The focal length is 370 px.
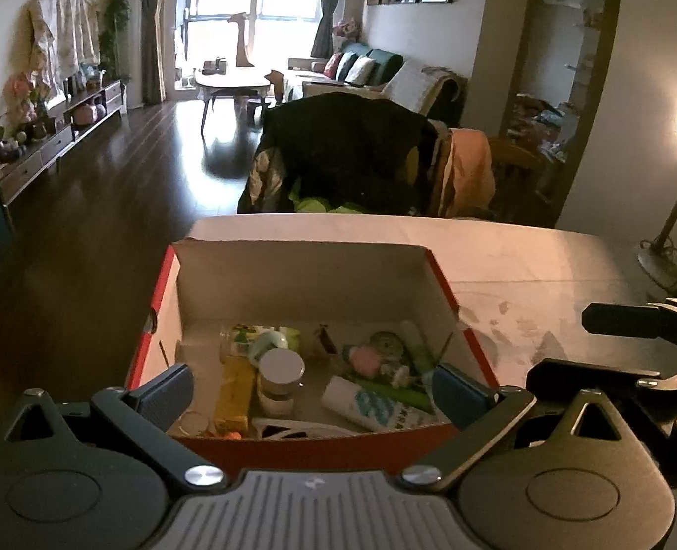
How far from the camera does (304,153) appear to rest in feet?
3.79

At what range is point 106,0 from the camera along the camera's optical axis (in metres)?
2.64

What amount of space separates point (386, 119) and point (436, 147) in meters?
0.21

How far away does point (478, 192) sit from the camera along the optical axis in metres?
1.26

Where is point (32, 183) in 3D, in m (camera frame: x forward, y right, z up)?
(2.138, -2.404, 0.742)

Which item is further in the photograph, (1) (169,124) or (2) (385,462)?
(1) (169,124)

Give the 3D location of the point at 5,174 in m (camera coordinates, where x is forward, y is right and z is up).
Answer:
(1.545, -2.053, 0.640)

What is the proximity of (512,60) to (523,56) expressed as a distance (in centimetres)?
9.2

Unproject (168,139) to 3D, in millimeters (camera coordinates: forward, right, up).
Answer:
(3025, -1560, 1268)

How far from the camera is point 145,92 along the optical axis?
3.83 meters

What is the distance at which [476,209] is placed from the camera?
1.29 m

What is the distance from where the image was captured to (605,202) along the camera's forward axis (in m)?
1.10

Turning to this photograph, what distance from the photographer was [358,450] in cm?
22.8

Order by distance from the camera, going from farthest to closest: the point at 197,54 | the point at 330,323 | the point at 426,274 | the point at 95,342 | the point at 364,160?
1. the point at 197,54
2. the point at 95,342
3. the point at 364,160
4. the point at 330,323
5. the point at 426,274

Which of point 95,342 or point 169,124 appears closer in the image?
point 95,342

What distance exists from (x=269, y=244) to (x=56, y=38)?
345.0 centimetres

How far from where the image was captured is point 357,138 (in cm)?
111.7

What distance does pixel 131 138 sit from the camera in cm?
299.2

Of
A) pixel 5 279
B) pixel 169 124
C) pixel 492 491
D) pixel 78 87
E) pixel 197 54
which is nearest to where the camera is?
pixel 492 491

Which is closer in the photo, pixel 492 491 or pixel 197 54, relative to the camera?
pixel 492 491

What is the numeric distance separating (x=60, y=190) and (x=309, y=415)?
2.82 meters

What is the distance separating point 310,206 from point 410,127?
1.385 feet

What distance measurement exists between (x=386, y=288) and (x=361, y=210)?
0.75 meters
